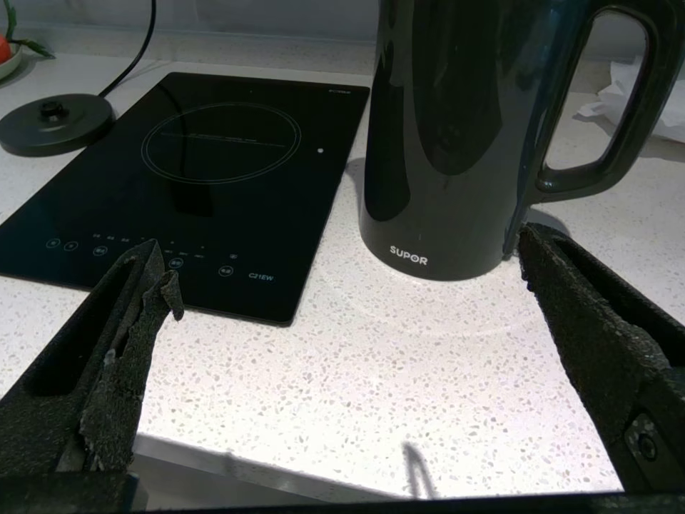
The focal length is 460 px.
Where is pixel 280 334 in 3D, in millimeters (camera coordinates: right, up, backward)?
(-48, -59, -348)

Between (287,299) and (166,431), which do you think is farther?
(287,299)

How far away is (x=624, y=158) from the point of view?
31.8cm

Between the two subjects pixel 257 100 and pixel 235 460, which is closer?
pixel 235 460

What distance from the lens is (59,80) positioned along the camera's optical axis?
681 millimetres

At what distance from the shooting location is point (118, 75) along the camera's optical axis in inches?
27.20

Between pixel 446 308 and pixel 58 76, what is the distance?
69.4 centimetres

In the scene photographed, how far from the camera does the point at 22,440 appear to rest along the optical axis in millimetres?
65

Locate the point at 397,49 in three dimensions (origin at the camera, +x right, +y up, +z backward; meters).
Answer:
(0.034, 0.133, -0.302)

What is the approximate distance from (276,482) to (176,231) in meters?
0.240

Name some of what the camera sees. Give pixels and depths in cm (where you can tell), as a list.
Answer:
- kettle (460, 135): 31.3 cm
- handle (624, 106)

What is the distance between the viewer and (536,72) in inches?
11.37

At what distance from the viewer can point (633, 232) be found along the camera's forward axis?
451 millimetres

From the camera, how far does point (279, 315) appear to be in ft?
1.161

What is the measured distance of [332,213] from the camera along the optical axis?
454 millimetres

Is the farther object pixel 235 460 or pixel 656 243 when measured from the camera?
pixel 656 243

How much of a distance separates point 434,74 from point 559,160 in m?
0.308

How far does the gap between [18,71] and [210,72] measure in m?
0.319
